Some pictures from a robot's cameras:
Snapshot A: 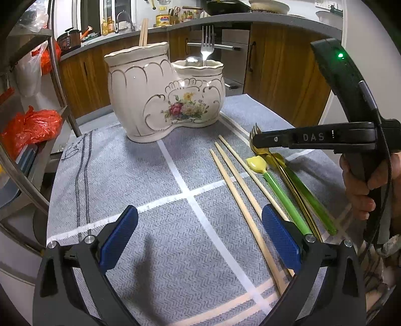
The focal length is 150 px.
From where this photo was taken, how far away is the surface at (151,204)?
14.7 cm, roughly.

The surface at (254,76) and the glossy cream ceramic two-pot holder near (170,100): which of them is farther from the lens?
Farther: the surface at (254,76)

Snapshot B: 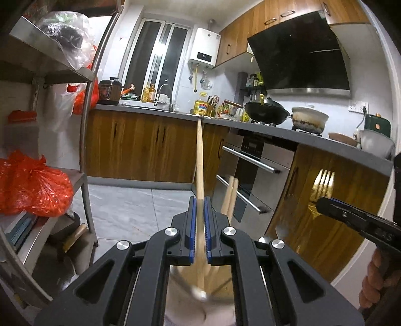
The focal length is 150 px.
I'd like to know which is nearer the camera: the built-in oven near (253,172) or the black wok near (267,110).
The built-in oven is closer to the camera.

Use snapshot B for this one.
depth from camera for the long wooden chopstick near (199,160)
The long wooden chopstick near (199,160) sits about 15.7 cm away.

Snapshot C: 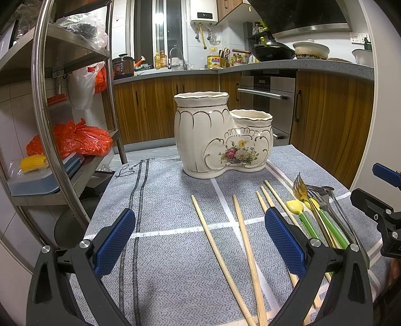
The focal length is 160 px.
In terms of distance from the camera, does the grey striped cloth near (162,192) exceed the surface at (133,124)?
no

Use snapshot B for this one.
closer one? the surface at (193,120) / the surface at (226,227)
Closer: the surface at (226,227)

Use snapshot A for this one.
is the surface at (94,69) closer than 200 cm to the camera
yes

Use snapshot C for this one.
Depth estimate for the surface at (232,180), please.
Around 25.9 cm.

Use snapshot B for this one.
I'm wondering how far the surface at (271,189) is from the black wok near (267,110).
The distance is about 59.7 cm.

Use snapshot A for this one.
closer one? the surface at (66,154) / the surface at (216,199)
The nearer one is the surface at (216,199).

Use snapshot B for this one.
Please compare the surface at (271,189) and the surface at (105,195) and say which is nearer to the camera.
The surface at (271,189), I think.

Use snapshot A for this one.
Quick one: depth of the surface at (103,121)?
I'd say 125.8 cm.

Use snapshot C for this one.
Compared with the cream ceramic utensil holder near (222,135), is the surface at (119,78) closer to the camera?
no

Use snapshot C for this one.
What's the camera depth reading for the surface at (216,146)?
Roughly 23.1 cm.

